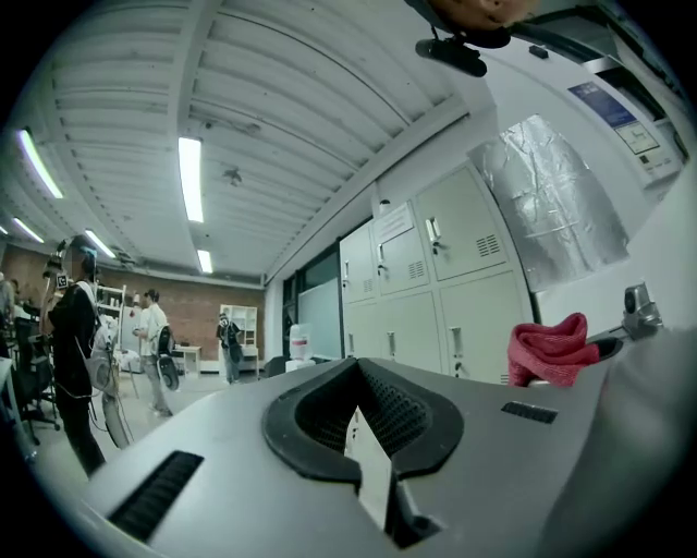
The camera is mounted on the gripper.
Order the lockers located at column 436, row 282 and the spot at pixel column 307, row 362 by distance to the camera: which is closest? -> the lockers located at column 436, row 282
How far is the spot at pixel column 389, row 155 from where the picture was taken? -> approx. 1.37m
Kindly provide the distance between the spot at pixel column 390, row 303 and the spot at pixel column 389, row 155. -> approx. 1.46m
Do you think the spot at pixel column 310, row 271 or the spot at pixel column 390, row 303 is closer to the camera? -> the spot at pixel column 390, row 303
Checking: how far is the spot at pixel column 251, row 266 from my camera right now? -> approx. 4.06m
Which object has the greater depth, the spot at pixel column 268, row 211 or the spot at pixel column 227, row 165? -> the spot at pixel column 268, row 211
